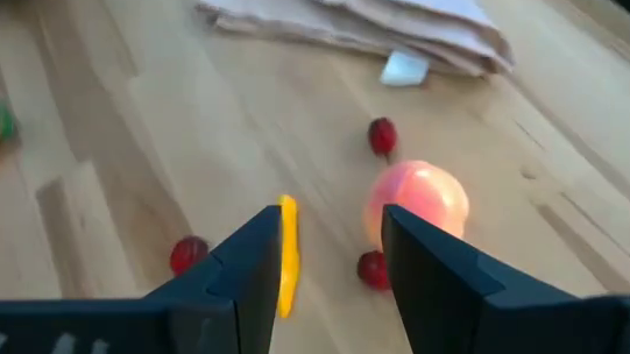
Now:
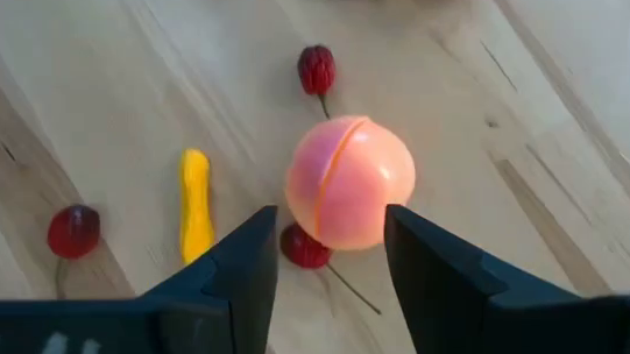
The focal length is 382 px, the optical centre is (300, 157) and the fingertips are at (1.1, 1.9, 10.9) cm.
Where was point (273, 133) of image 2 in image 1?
[348, 184]
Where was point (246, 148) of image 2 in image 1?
[327, 196]
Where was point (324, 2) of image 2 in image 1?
[386, 92]
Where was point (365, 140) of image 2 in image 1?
[426, 174]
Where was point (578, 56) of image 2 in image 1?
[591, 125]
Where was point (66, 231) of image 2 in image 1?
[186, 255]
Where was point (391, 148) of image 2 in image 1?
[448, 182]
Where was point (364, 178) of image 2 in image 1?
[426, 202]
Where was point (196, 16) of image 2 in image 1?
[290, 104]
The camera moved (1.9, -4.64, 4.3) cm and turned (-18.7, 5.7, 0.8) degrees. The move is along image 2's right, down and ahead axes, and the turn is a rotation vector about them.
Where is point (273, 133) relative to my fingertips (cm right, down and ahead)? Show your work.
Same point in image 1: (348, 184)
Lens distortion: small
Corrected for the turn = (348, 184) rotated by (18.7, -5.7, -0.8) degrees = (310, 57)
Parallax in y = 57 - 133 = -76 px
Pixels from centre = 57 - 157 = -100 px
Depth = (focal length * move down - pixels from centre * move ahead) / parallax = (382 * (-4.64) - (-100) * 4.3) / (-76) = (-1772.48 - (-430)) / (-76) = -1342.48 / (-76) = 17.7 cm
Right of the camera = (x - centre x) * depth / focal length = (273 - 300) * 17.7 / 382 = -1.3 cm
Down from the camera = (y - centre y) * depth / focal length = (133 - 157) * 17.7 / 382 = -1.1 cm
From the fingertips = (right, down, depth) - fingertips = (-1.3, -1.1, 17.7) - (1.1, 1.9, 10.9) = (-2.4, -3.0, 6.8) cm
Between the fingers? no
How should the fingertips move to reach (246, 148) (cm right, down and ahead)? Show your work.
Same point in image 1: (327, 196)
Lens distortion: small
Corrected for the turn = (327, 196) rotated by (18.7, -5.7, -0.8) degrees = (288, 70)
Parallax in y = 70 - 148 = -78 px
Pixels from centre = 70 - 157 = -87 px
Depth = (focal length * move down - pixels from centre * move ahead) / parallax = (382 * (-4.64) - (-87) * 4.3) / (-78) = (-1772.48 - (-374.1)) / (-78) = -1398.38 / (-78) = 17.9 cm
Right of the camera = (x - centre x) * depth / focal length = (246 - 300) * 17.9 / 382 = -2.5 cm
Down from the camera = (y - centre y) * depth / focal length = (148 - 157) * 17.9 / 382 = -0.4 cm
From the fingertips = (right, down, depth) - fingertips = (-2.5, -0.4, 17.9) - (1.1, 1.9, 10.9) = (-3.6, -2.3, 7.0) cm
Between the fingers? no
